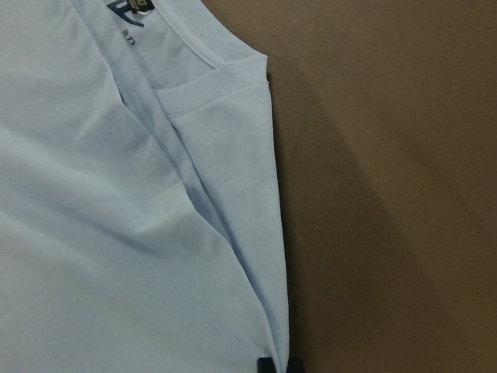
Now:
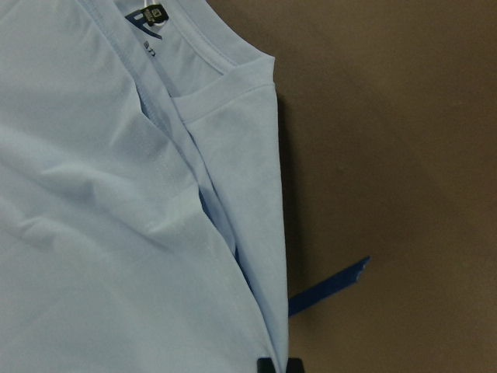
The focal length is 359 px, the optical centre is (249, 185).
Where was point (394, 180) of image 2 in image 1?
out of view
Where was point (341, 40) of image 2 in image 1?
out of view
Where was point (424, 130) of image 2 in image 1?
out of view
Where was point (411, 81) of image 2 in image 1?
out of view
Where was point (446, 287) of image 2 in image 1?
out of view
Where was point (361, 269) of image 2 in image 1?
out of view
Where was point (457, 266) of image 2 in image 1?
out of view
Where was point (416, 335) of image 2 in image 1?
out of view
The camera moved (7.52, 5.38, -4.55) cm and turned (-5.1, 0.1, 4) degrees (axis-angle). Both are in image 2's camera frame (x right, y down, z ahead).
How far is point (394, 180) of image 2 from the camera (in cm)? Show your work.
Match in image 1: out of view, so can't triangulate
Depth by eye: about 21.7 cm
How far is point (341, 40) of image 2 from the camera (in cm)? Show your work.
Match in image 1: out of view, so can't triangulate
Depth by eye: about 22.4 cm
